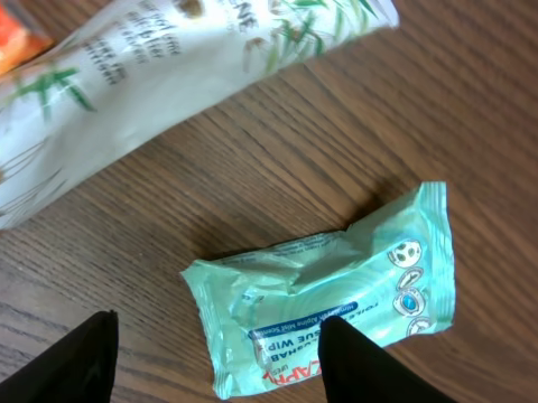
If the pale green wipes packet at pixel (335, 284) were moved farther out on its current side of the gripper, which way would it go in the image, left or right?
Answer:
right
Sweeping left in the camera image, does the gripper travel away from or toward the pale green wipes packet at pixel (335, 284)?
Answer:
away from
